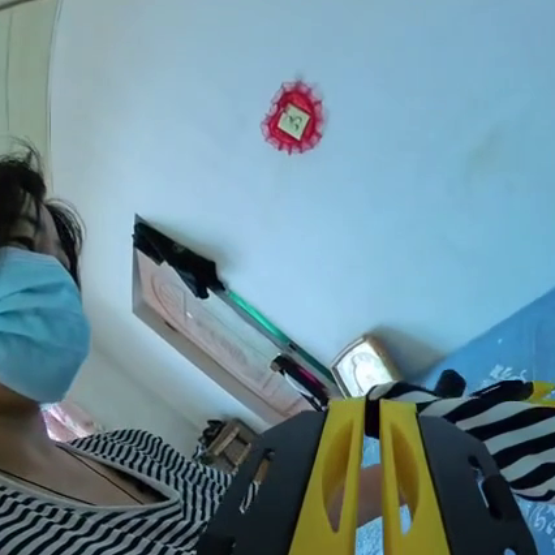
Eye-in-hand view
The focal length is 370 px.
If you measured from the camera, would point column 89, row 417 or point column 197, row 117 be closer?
point column 197, row 117

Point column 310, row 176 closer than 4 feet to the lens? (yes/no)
no

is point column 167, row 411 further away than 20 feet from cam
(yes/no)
no

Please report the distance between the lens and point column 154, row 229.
~9.2 feet

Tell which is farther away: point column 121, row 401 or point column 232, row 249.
point column 121, row 401

